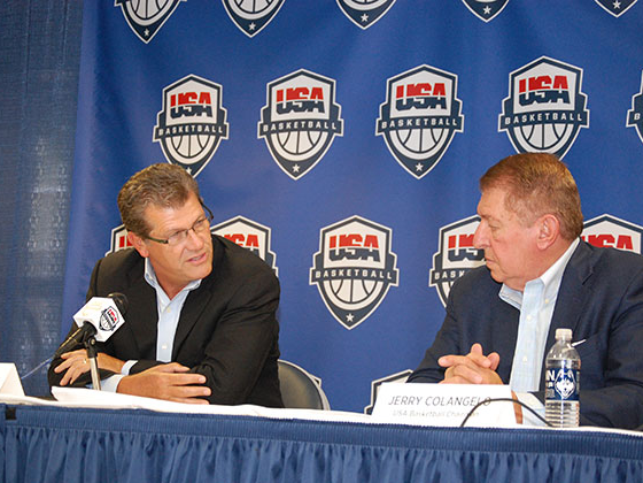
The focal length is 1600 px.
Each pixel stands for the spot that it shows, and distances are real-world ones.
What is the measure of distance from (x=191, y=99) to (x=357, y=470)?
5.37 m

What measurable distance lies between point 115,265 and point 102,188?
183 centimetres

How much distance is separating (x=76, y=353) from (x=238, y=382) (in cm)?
65

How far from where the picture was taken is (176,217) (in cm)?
633

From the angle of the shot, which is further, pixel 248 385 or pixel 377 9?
pixel 377 9

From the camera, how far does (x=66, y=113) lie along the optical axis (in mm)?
9099

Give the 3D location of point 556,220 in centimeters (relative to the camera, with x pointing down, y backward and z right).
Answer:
(-7, -553, 81)

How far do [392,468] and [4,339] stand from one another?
5780mm

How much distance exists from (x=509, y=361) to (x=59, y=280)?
3922 millimetres

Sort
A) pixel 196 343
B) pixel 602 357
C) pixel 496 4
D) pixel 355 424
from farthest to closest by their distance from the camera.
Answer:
pixel 496 4, pixel 196 343, pixel 602 357, pixel 355 424

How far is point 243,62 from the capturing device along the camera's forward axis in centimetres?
844

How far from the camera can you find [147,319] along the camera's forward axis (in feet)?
21.2

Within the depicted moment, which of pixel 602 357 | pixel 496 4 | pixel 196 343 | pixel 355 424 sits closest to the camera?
pixel 355 424

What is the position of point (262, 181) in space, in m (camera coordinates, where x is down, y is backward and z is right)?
(-0.31, -8.22, -0.30)

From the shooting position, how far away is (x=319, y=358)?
25.6 ft

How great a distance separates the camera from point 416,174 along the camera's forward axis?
764 cm

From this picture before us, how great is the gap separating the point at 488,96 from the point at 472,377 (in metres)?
2.82

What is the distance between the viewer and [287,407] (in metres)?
6.18

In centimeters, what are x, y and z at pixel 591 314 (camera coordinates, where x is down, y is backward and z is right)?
(24, -530, 90)

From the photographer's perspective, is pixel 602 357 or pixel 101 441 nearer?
pixel 101 441

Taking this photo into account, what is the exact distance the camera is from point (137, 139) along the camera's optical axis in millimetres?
8681

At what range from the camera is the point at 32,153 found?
9.08 metres
